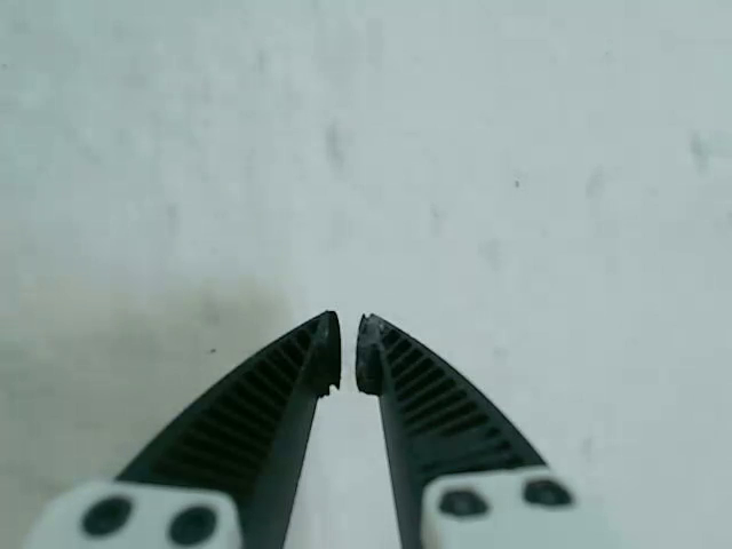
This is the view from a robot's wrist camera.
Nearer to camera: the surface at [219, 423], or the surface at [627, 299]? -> the surface at [219, 423]
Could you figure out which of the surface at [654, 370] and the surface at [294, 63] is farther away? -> the surface at [654, 370]
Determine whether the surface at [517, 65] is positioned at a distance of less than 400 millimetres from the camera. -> yes
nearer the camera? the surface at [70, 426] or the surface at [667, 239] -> the surface at [70, 426]
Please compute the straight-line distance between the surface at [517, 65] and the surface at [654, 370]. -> 125 millimetres
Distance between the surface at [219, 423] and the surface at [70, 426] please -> 59 millimetres
